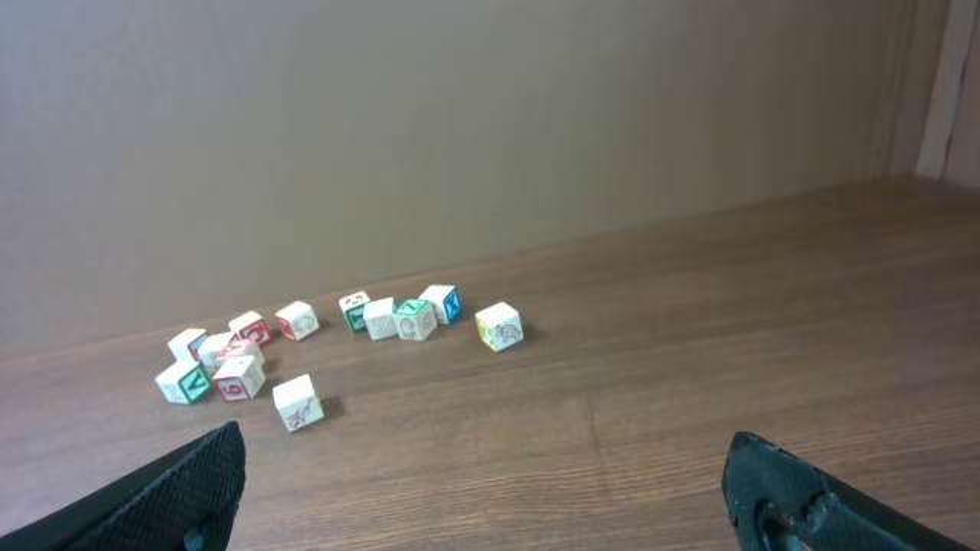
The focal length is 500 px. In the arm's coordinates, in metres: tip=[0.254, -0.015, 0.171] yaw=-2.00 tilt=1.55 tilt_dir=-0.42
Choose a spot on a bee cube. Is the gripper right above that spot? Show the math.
Bee cube: pixel (498, 320)
Where the gripper would land: below the image
Error right in the image ≈ -0.022 m
Error up in the image ≈ 0.311 m
Image right, in the arm's axes = (cos(yaw), sin(yaw)) = (cos(-2.00), sin(-2.00)) = (-0.416, -0.909)
Image up, in the arm's axes = (-sin(yaw), cos(yaw)) = (0.909, -0.416)
Move = error right * image right + error up * image up = -0.022 * (-0.416, -0.909) + 0.311 * (0.909, -0.416) = (0.292, -0.109) m
Goal = tip + move = (0.254, -0.015) + (0.292, -0.109) = (0.546, -0.124) m
Distance to move = sqrt(0.292^2 + (-0.109)^2) = 0.312 m
Lined up (within 0.02 m)? 0.312 >= 0.02, so no
